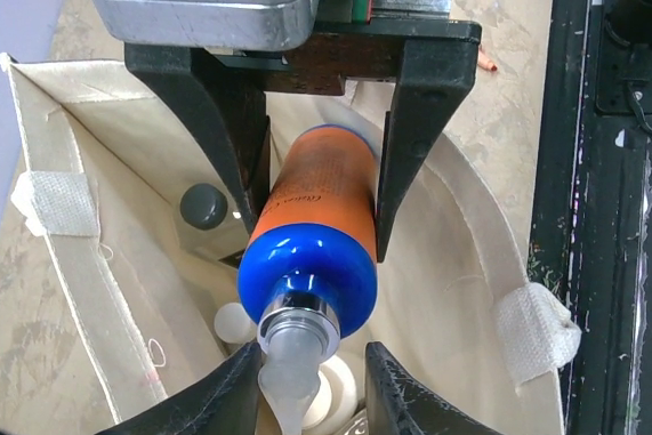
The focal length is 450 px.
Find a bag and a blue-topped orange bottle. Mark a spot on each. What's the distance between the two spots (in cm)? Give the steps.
Bag: pixel (481, 333), depth ≈ 23.5 cm
Blue-topped orange bottle: pixel (307, 284), depth ≈ 16.0 cm
Offset across the image ≈ 9.1 cm
Depth offset = 23.5 - 16.0 = 7.5 cm
Straight-line distance = √(offset across the image² + depth offset²) = √(9.1² + 7.5²) = 11.8 cm
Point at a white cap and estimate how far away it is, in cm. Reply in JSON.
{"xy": [234, 328], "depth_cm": 33.4}
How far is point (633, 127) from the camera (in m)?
0.449
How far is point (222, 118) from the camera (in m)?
0.157
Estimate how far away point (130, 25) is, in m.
0.089
